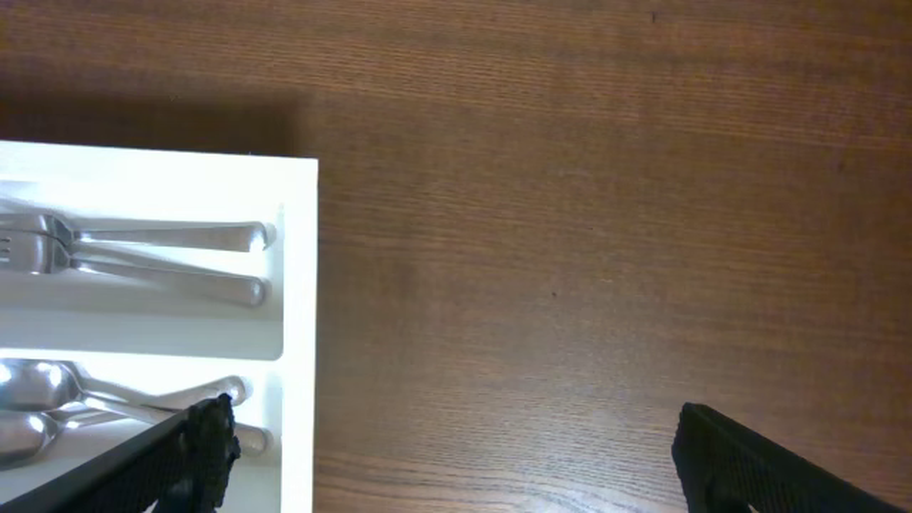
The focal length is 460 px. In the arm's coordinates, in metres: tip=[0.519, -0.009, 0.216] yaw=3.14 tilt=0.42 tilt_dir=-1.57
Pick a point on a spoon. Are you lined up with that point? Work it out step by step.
Spoon: pixel (30, 429)
Where the gripper would land: (453, 305)
Gap right in the image ~ -0.279 m
Gap up in the image ~ -0.082 m
Image right, in the arm's axes = (cos(yaw), sin(yaw)) = (cos(3.14), sin(3.14)) = (-1.000, 0.002)
Image up, in the arm's axes = (-sin(yaw), cos(yaw)) = (-0.002, -1.000)
Move = gap right * image right + gap up * image up = -0.279 * (-1.000, 0.002) + (-0.082) * (-0.002, -1.000) = (0.279, 0.081) m
Target = tip + move = (0.519, -0.009) + (0.279, 0.081) = (0.798, 0.072) m
Length of the move = sqrt(0.279**2 + 0.081**2) = 0.291 m
Lined up (within 0.02 m)? 0.291 >= 0.02, so no
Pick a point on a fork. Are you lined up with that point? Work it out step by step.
Fork: pixel (33, 254)
Where the gripper would land: (453, 305)
Gap right in the image ~ -0.272 m
Gap up in the image ~ 0.034 m
Image right, in the arm's axes = (cos(yaw), sin(yaw)) = (cos(3.14), sin(3.14)) = (-1.000, 0.002)
Image up, in the arm's axes = (-sin(yaw), cos(yaw)) = (-0.002, -1.000)
Move = gap right * image right + gap up * image up = -0.272 * (-1.000, 0.002) + 0.034 * (-0.002, -1.000) = (0.272, -0.035) m
Target = tip + move = (0.519, -0.009) + (0.272, -0.035) = (0.791, -0.044) m
Length of the move = sqrt(0.272**2 + (-0.035)**2) = 0.274 m
Lined up (within 0.02 m)? 0.274 >= 0.02, so no
